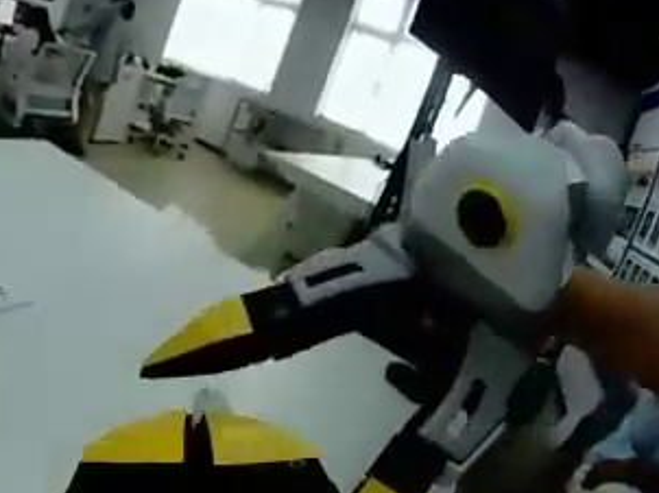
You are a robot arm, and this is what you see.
point (142, 81) depth estimate ... 4.06 m.
nearer to lens (point (7, 92) / point (376, 162)) ... Point (7, 92).
measured depth of point (437, 430) ... 0.16 m.
point (156, 22) vs point (230, 459) closest ... Point (230, 459).
distance camera to point (171, 20) ... 5.10 m.
measured distance point (376, 162) to point (7, 92) ... 3.17 m.
